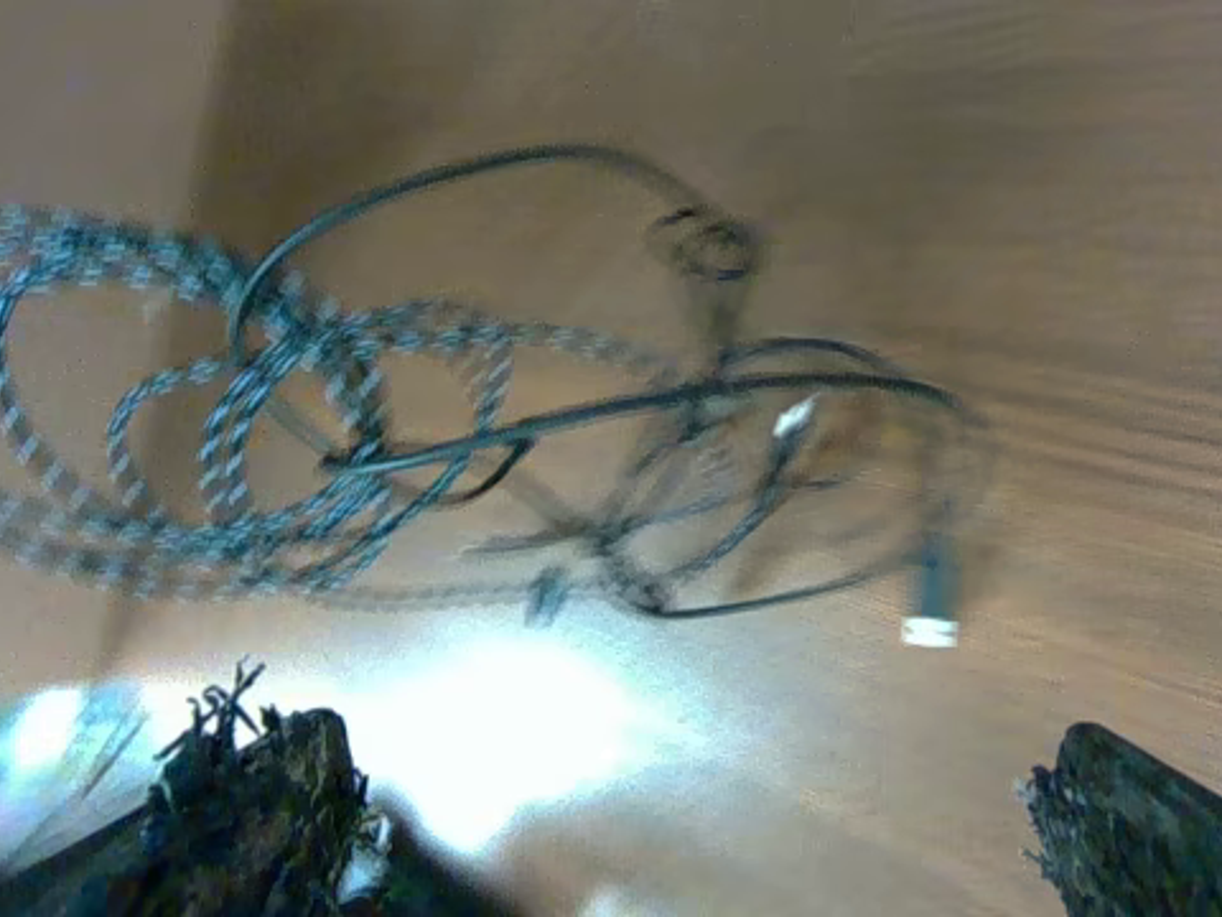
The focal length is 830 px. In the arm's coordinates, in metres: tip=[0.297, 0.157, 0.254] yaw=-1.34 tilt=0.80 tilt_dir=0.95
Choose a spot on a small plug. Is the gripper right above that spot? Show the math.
Small plug: at (930, 625)
Where the gripper would land: (1103, 635)
Gap right in the image ~ -0.067 m
Gap up in the image ~ 0.001 m
Image right, in the arm's axes = (cos(yaw), sin(yaw)) = (cos(-1.34), sin(-1.34)) = (0.229, -0.973)
Image up, in the arm's axes = (-sin(yaw), cos(yaw)) = (0.973, 0.229)
Move = gap right * image right + gap up * image up = -0.067 * (0.229, -0.973) + 0.001 * (0.973, 0.229) = (-0.014, 0.065) m
Target = tip + move = (0.297, 0.157) + (-0.014, 0.065) = (0.283, 0.222) m
Length of the move = sqrt((-0.014)**2 + 0.065**2) = 0.066 m
Lined up (within 0.02 m)? 0.066 >= 0.02, so no
